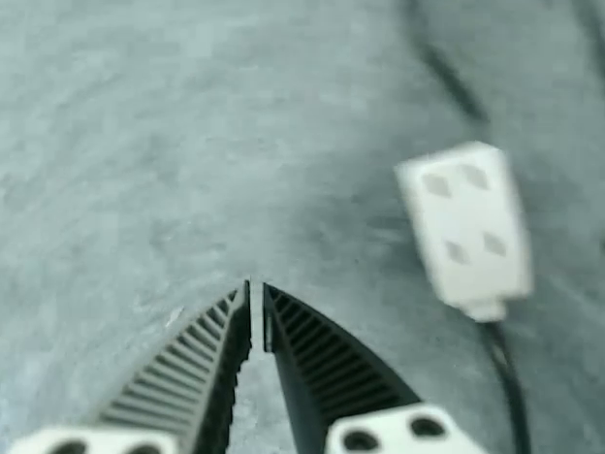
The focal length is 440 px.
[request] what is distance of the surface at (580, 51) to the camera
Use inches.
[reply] 6.3
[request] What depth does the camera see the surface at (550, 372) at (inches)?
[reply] 6.1
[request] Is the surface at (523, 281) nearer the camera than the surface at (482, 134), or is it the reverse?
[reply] surface at (523, 281)
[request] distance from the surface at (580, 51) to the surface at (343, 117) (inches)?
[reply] 3.5
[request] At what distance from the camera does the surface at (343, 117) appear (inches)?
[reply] 6.8
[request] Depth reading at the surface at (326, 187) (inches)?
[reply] 6.8
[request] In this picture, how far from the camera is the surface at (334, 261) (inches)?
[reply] 6.7
